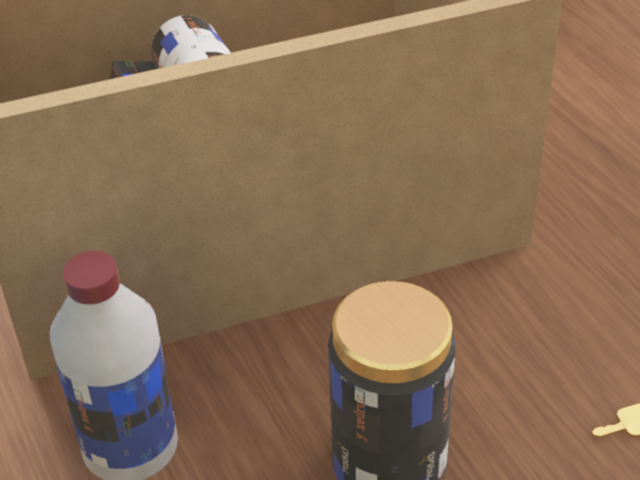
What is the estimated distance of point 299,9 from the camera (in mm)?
990

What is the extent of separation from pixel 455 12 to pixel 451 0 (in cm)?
16.3

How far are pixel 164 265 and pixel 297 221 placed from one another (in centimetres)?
9.4

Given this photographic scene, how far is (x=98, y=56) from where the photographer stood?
37.61 inches

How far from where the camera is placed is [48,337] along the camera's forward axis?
79.6 centimetres

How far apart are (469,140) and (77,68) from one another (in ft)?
1.115

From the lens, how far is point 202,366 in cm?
82.2

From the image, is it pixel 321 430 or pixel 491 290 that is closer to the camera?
pixel 321 430

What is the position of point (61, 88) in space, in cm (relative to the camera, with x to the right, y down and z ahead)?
(-21.0, -12.3, 96.3)

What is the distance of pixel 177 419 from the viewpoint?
31.06 inches

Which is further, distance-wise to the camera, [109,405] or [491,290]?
[491,290]

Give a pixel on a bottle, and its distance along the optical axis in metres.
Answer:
(113, 372), 0.681 metres

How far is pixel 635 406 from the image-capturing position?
2.564 ft

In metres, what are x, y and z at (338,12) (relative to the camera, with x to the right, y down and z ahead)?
(0.016, -0.193, 1.005)

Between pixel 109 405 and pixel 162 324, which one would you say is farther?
pixel 162 324

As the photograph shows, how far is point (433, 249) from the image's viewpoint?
0.867 m

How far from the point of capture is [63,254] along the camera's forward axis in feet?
2.468

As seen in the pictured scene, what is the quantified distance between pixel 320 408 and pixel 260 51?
0.242m
